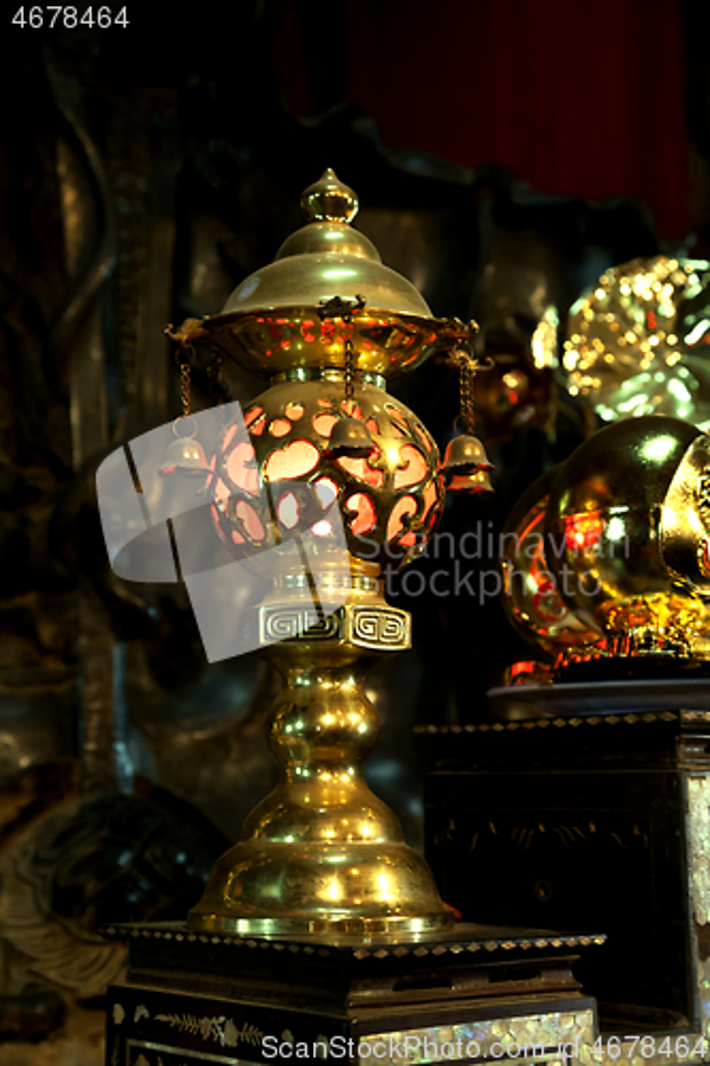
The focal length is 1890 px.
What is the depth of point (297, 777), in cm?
95.9
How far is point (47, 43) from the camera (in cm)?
127.3
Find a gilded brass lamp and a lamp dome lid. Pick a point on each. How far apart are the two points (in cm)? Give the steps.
Gilded brass lamp: pixel (384, 523), depth ≈ 95.9 cm
Lamp dome lid: pixel (327, 263), depth ≈ 98.4 cm
Offset in the image plane ≈ 13.9 cm
Depth offset = 98.4 − 95.9 = 2.5 cm
Distance = √(offset in the image plane² + depth offset²) = √(13.9² + 2.5²) = 14.1 cm
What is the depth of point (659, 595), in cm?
107.8
